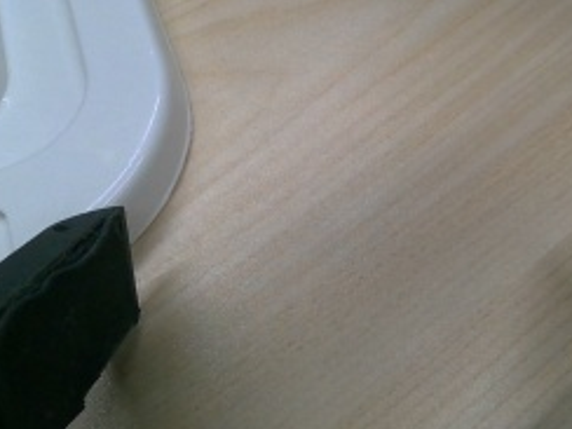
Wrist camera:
How far is the spot at column 287, row 104 from me, looking through this camera (centimetres)?
12.1
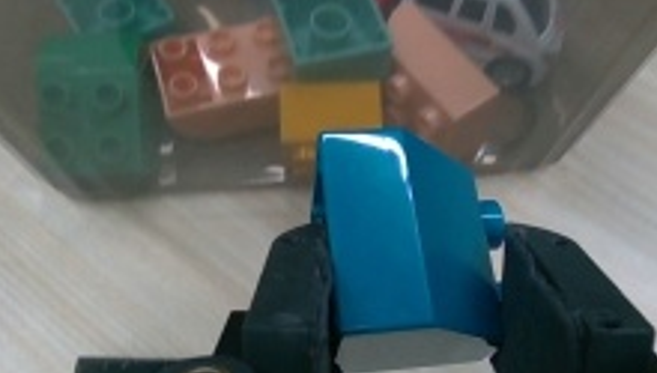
How far is the spot at column 228, row 293 from me, looking through this camera (centimetres)?
21.1
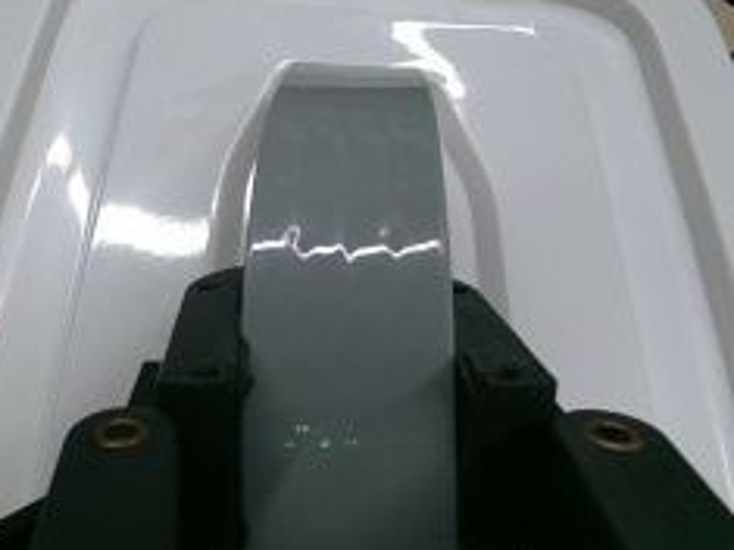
How far is the spot at column 148, row 45 from me, looking through this camera (centimetres)?
14.5
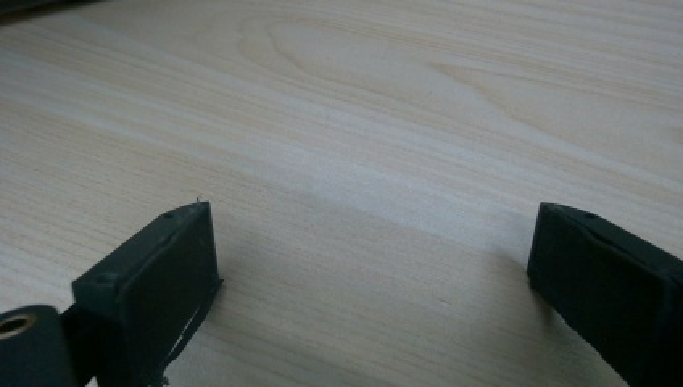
How far is the spot at column 277, row 284 from me, looking through this camera (centimetres)?
9.8
